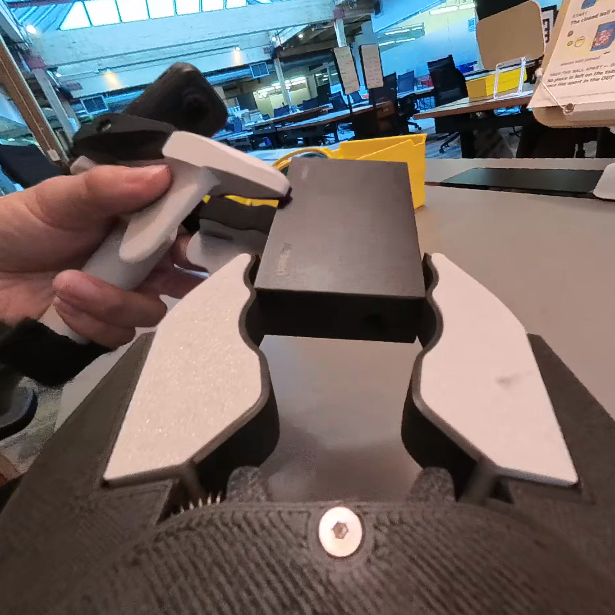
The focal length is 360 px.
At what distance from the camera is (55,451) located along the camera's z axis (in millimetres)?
71

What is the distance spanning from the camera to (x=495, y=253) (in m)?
0.348

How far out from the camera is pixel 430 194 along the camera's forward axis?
57.8cm

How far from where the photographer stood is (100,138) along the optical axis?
6.54 inches

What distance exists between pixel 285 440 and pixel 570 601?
0.637 feet

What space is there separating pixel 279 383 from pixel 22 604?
0.729 ft

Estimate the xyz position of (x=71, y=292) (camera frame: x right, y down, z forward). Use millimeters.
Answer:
(-106, -9, 178)

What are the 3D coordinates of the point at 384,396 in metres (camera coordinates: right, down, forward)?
(0.051, 0.055, 0.233)

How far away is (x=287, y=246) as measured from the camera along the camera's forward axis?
0.400 ft

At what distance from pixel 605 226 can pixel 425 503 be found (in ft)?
1.349

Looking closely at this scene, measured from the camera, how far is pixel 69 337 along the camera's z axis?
0.197 metres

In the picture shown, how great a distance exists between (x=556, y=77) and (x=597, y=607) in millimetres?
530

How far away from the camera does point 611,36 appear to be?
33.1cm

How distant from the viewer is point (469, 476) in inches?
2.60

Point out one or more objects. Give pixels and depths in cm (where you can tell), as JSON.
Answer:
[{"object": "grey table", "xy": [610, 291], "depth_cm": 25.1}, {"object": "switch", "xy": [341, 244], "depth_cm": 12.2}, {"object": "yellow bin", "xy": [380, 150]}]
